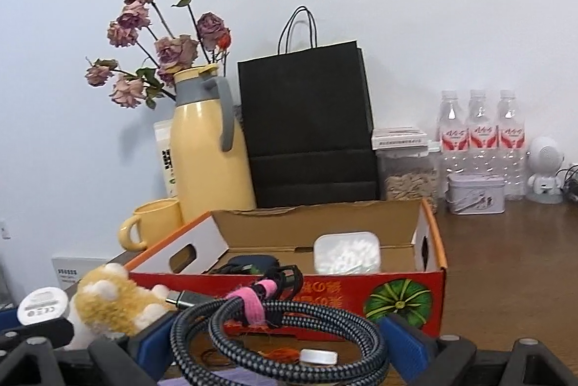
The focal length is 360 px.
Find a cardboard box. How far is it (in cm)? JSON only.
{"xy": [409, 287], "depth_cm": 28.1}
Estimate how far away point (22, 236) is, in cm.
128.3
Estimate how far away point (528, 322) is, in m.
0.285
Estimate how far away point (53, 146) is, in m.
1.051
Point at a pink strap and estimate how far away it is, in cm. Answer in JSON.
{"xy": [254, 309], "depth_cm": 15.3}
